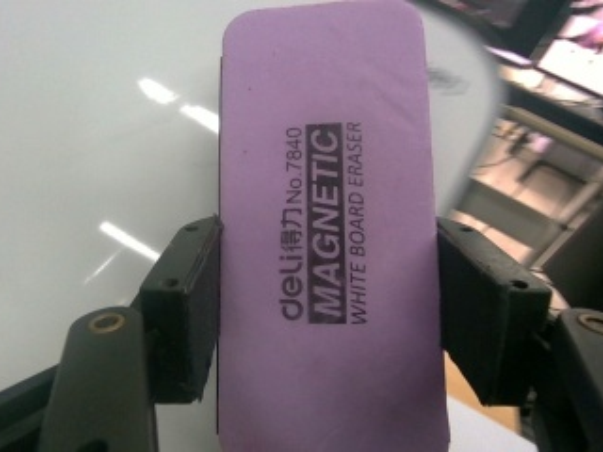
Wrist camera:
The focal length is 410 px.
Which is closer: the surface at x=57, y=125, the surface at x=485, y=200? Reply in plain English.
That's the surface at x=57, y=125.

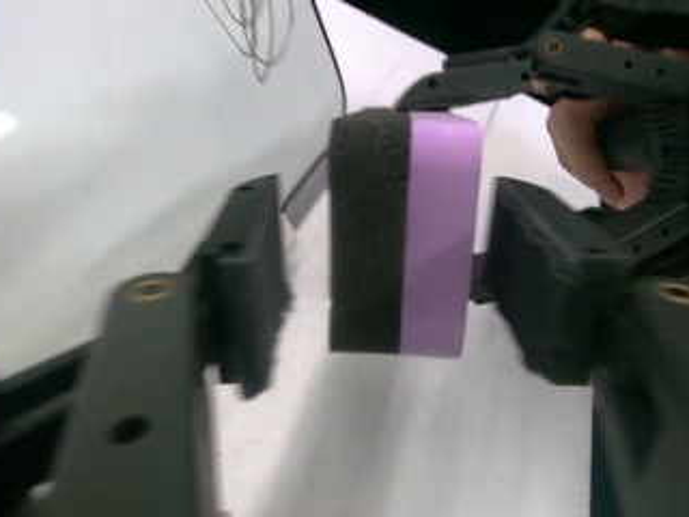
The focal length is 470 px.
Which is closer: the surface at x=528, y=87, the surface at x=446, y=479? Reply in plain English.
That's the surface at x=528, y=87.

